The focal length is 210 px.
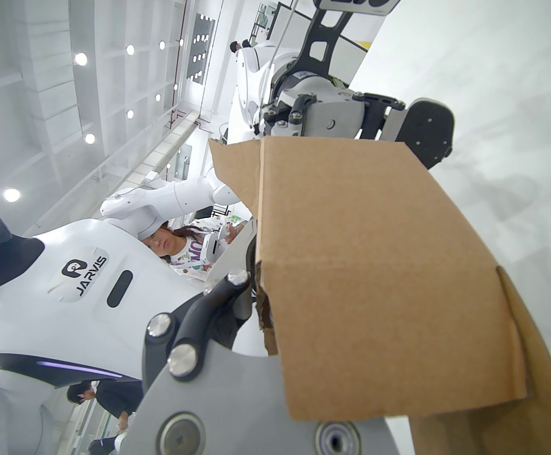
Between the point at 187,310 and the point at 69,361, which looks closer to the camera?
the point at 187,310

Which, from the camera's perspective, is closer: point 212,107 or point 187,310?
point 187,310

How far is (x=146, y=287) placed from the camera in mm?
384

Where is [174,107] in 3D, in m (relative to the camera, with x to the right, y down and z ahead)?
(-2.972, -3.225, 6.116)

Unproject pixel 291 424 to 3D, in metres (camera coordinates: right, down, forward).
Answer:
(0.004, 0.046, 0.042)

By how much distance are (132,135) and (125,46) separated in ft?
6.416

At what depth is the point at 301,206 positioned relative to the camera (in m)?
0.075

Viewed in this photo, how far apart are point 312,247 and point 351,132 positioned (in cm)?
16.2

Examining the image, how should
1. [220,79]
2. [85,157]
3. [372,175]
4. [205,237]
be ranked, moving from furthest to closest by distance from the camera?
[220,79]
[85,157]
[205,237]
[372,175]

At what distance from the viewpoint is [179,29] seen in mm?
5254

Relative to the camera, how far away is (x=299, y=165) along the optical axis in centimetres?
9.2

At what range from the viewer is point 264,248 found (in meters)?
0.061

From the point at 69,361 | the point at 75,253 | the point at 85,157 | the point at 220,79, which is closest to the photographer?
the point at 69,361

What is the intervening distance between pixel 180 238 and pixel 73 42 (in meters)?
5.143

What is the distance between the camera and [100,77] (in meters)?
3.796

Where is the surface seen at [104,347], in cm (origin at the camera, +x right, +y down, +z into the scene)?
(-26.9, 21.3, 30.1)

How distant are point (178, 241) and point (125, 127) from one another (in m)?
5.526

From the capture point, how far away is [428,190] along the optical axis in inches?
3.26

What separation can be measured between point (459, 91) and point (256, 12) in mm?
6453

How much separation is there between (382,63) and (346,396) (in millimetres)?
583

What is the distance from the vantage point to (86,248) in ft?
1.120

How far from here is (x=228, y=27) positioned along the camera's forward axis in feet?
16.426
